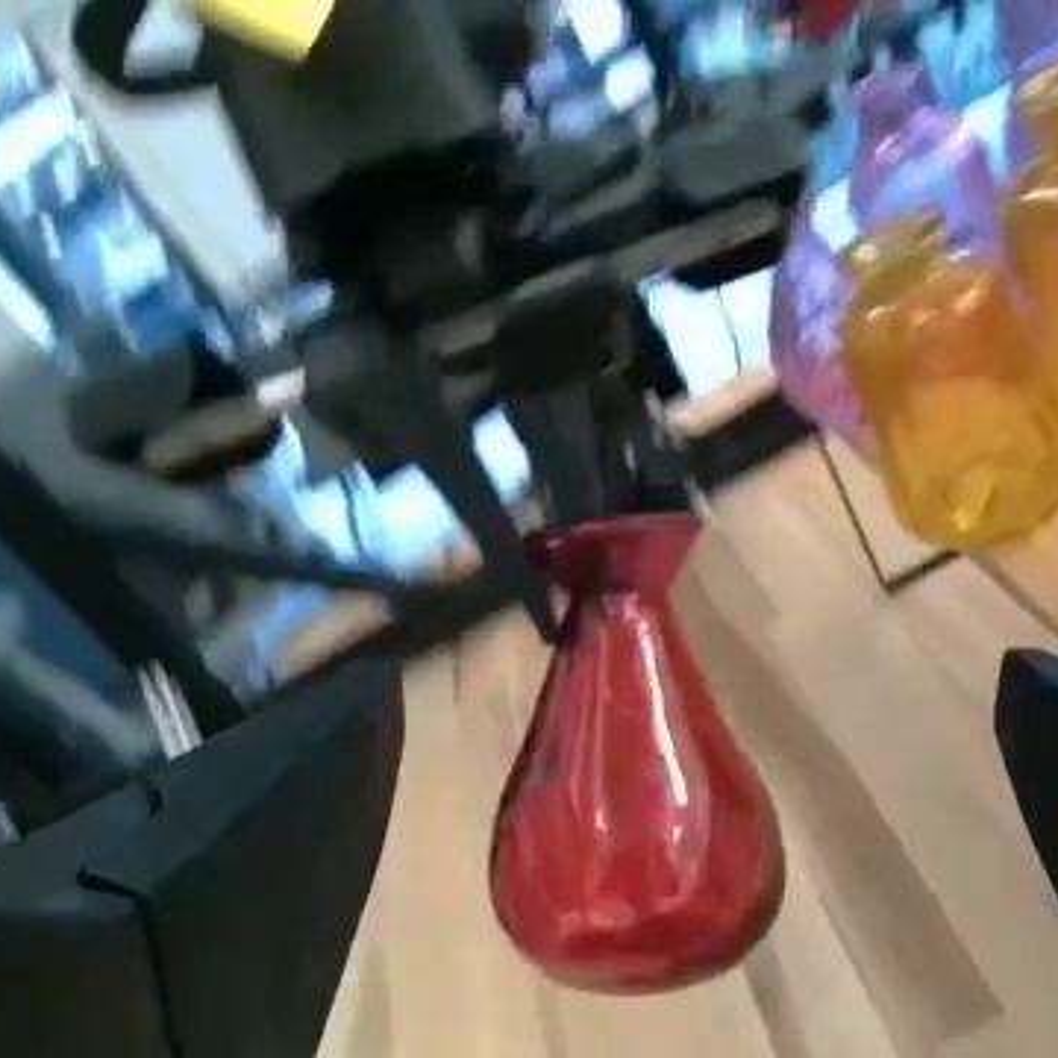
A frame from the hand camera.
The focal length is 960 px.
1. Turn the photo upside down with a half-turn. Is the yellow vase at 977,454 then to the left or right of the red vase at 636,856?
Left
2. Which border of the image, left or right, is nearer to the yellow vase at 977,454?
Right
